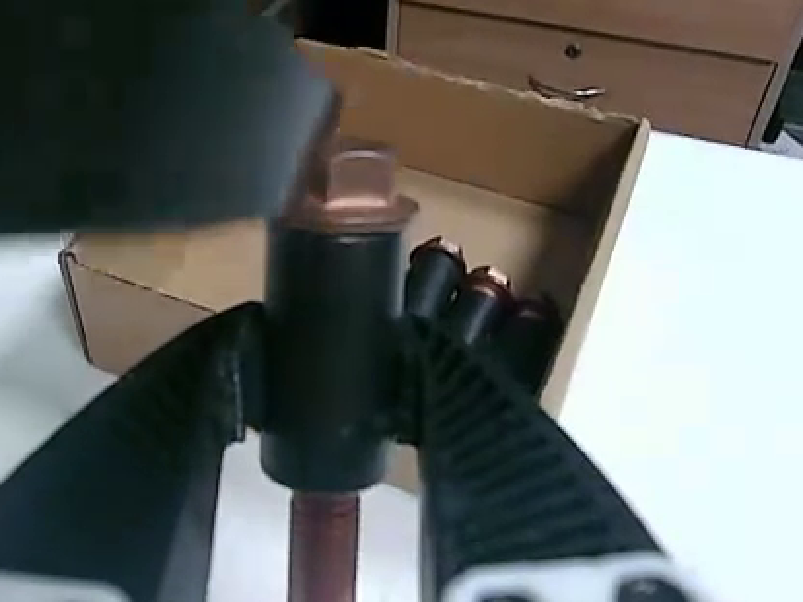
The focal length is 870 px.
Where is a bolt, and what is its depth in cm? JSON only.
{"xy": [321, 517], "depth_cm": 13.5}
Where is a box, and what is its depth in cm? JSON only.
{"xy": [516, 173], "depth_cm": 37.4}
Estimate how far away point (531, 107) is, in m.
0.353
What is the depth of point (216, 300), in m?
0.317
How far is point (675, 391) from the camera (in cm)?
29.2
